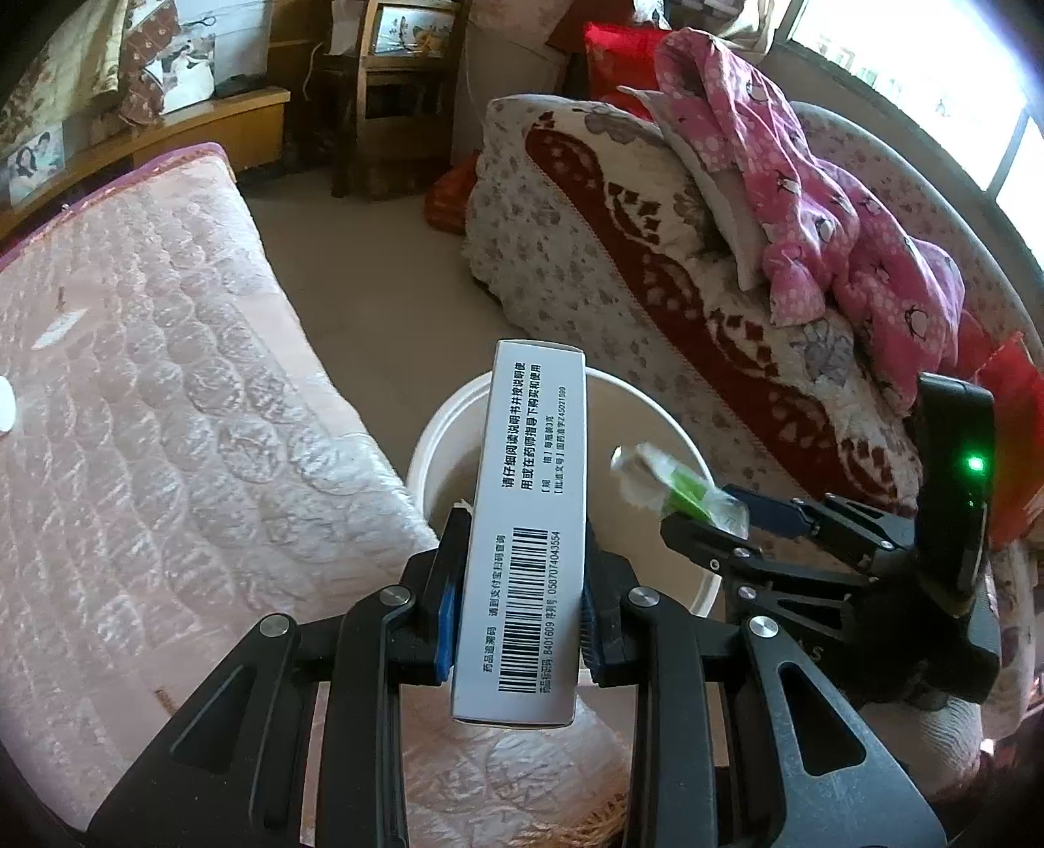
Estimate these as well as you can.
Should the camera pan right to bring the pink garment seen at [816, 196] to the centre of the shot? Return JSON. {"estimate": "yes"}
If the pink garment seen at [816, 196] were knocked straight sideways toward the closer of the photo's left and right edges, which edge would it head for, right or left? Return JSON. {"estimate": "right"}
